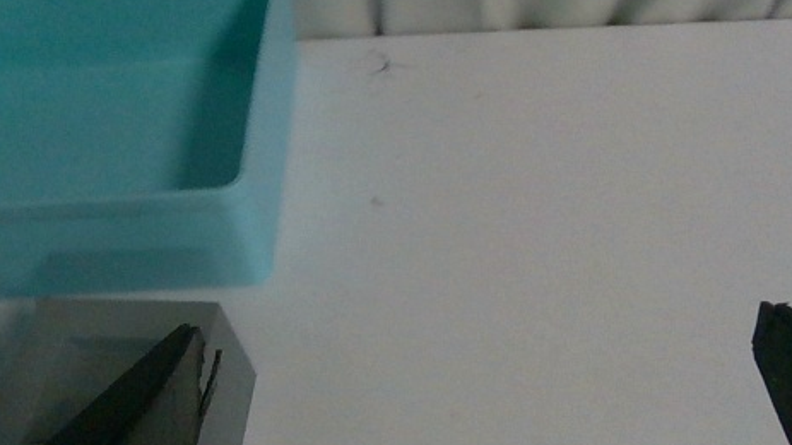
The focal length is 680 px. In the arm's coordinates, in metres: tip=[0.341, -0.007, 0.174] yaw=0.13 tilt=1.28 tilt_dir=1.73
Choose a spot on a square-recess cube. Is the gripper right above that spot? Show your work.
Square-recess cube: at (233, 442)
Spot straight below the gripper: below the picture
Gap right in the picture: about -0.107 m
Gap up in the picture: about 0.089 m
Picture right, in the arm's axes = (cos(yaw), sin(yaw)) = (cos(0.13), sin(0.13)) = (0.992, 0.130)
Picture up, in the arm's axes = (-sin(yaw), cos(yaw)) = (-0.130, 0.992)
Move = gap right * picture right + gap up * picture up = -0.107 * (0.992, 0.130) + 0.089 * (-0.130, 0.992) = (-0.118, 0.074) m
New position = tip + move = (0.341, -0.007) + (-0.118, 0.074) = (0.223, 0.067) m
Distance to move = sqrt((-0.118)^2 + 0.074^2) = 0.139 m
Lined up (within 0.02 m)? 0.139 >= 0.02, so no
